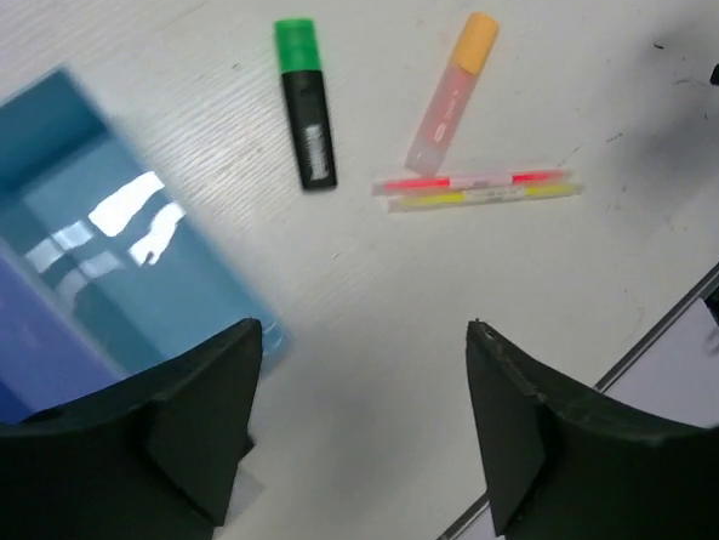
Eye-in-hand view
Query: Moving forward 10 centimetres along where it's aimed, does the hand stay short of the orange-capped highlighter at [443, 115]? Write 1 for yes and 0 for no.
Result: 1
Query: Lateral offset, tool tip to the orange-capped highlighter at [443, 115]? Report lengths in centimeters. Roughly is fine.
Result: For the orange-capped highlighter at [443, 115]: 5 centimetres to the right.
Query: What's the camera depth reading for the black marker at [295, 33]? Report lengths in centimeters. Roughly is fine.
Result: 29 centimetres or so.
Query: What is the lateral distance, with direction, from the gripper tips to the black marker at [295, 33]? Report lengths in centimeters. Roughly is fine.
Result: I'd say 5 centimetres to the left.
